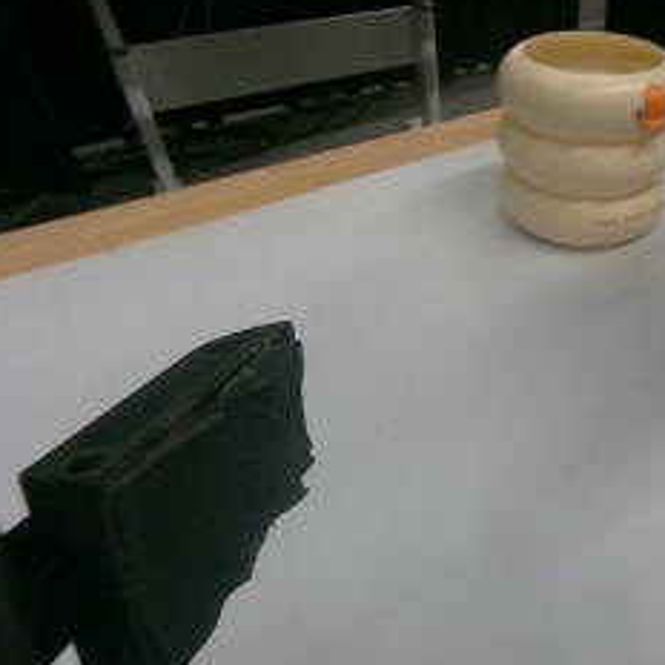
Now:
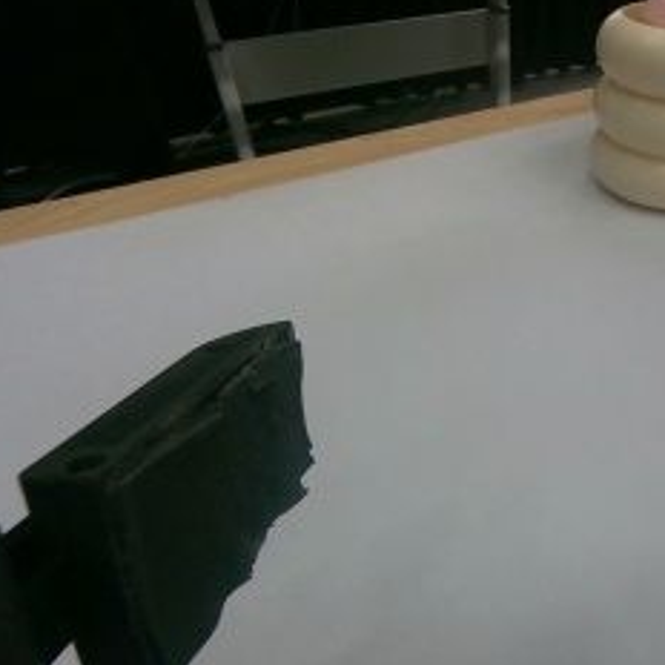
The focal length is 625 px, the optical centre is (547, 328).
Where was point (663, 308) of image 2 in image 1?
[573, 356]
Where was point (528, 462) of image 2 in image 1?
[433, 541]
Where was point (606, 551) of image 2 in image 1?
[509, 636]
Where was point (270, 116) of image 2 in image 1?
[187, 120]
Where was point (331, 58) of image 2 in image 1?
[247, 61]
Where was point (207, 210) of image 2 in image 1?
[94, 266]
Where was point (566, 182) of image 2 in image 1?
[478, 217]
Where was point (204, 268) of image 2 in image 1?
[89, 335]
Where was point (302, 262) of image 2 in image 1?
[198, 323]
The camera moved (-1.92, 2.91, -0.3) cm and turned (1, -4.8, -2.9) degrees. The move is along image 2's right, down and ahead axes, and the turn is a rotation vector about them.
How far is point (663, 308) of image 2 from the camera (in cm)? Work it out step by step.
Match in image 1: (573, 356)
Lens distortion: small
Corrected for the turn = (573, 356) rotated by (-1, 4.8, 2.9) degrees = (624, 370)
Shift in y = 370 - 308 = 62 px
Pixels from centre = 370 - 328 = 42 px
Depth = (focal length · move down - pixels from centre · move ahead) / shift = (625 · 2.91 - 42 · (-0.3)) / 62 = (1818.75 - (-12.6)) / 62 = 1831.35 / 62 = 29.5 cm
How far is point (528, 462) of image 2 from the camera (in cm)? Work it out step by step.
Match in image 1: (433, 541)
Lens distortion: small
Corrected for the turn = (433, 541) rotated by (-1, 4.8, 2.9) degrees = (475, 546)
Shift in y = 546 - 462 = 84 px
Pixels from centre = 546 - 328 = 218 px
Depth = (focal length · move down - pixels from centre · move ahead) / shift = (625 · 2.91 - 218 · (-0.3)) / 84 = (1818.75 - (-65.4)) / 84 = 1884.15 / 84 = 22.4 cm
